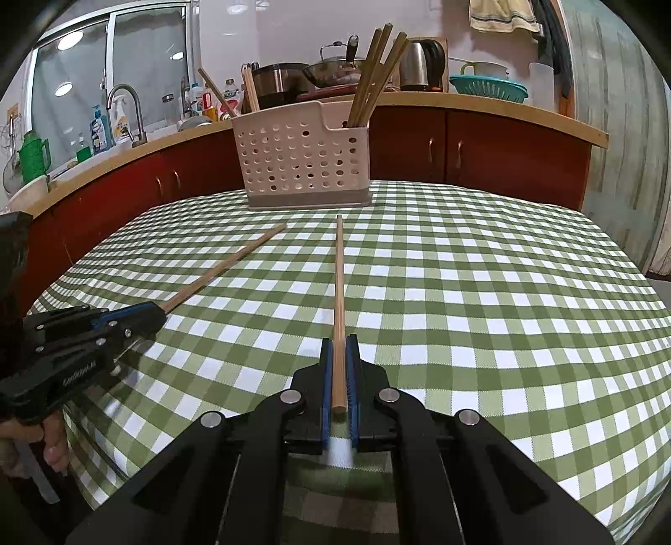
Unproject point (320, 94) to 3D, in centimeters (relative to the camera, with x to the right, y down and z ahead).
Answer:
(-5.8, -64.5, 70.9)

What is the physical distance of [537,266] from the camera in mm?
190

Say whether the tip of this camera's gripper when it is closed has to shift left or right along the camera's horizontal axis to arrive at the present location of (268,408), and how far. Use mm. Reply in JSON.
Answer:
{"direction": "left", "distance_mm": 23}

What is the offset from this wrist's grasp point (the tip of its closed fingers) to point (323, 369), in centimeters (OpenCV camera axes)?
(-0.7, -0.2, -3.1)

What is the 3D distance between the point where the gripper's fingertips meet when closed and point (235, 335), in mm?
73

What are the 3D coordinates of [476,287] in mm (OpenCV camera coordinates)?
(106, 3, 177)

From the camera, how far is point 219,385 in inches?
4.96

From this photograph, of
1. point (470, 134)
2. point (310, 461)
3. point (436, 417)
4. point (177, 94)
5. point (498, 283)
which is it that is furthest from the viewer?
point (177, 94)

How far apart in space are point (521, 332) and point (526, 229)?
0.634 ft

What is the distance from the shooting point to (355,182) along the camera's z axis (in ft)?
1.022

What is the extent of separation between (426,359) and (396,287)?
0.223 feet

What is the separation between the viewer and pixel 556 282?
0.169 metres

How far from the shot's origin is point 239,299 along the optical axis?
0.188m

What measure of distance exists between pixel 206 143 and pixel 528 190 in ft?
3.165

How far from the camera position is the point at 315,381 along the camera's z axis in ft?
0.294

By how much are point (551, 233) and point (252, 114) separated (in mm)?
418

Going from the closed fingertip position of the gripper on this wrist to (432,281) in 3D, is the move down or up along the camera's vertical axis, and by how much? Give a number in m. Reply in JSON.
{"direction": "up", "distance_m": 0.038}

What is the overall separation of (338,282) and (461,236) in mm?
149

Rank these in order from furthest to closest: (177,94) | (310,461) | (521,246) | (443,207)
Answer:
(177,94), (443,207), (521,246), (310,461)

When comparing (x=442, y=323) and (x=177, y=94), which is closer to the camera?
(x=442, y=323)

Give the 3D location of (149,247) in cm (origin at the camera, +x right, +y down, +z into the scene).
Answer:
(-27.9, -5.2, 30.4)

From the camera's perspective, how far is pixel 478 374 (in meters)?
0.117

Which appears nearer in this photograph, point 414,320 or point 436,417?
point 436,417

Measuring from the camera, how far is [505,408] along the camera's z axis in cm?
9.8

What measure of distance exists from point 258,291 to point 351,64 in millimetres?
872

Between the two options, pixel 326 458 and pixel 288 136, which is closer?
pixel 326 458

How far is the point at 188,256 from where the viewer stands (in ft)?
0.861
